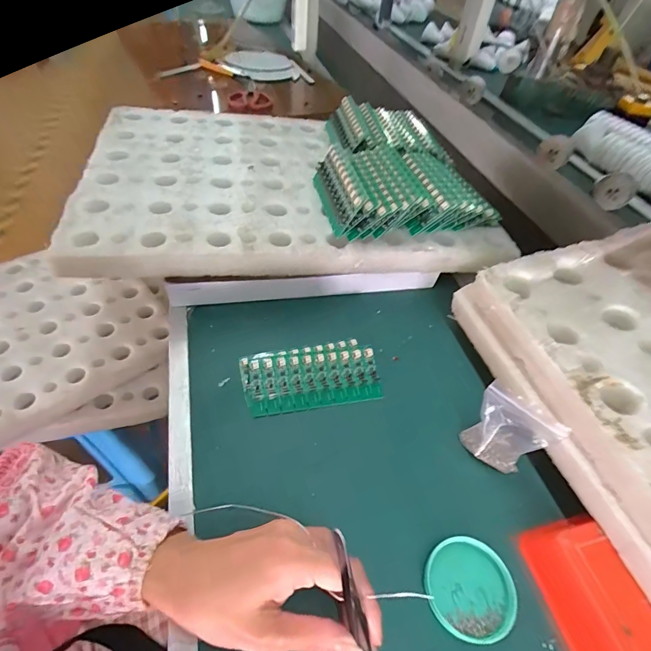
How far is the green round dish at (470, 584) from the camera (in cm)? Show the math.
Edge pixels: (471, 537), (471, 644)
Actual span ~ 8.3 cm
Span in the image = 644 - 537 = 107 px
Focal length ~ 380 px
Depth = focal length * actual span / span in the image = 380 * 8.3 / 107 = 29.5 cm
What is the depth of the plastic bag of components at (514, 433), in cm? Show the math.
Edge pixels: (485, 389), (563, 439)
Actual span ~ 8.4 cm
Span in the image = sqrt((563 - 485)**2 + (439 - 389)**2) = 93 px
Depth = focal length * actual span / span in the image = 380 * 8.4 / 93 = 34.3 cm
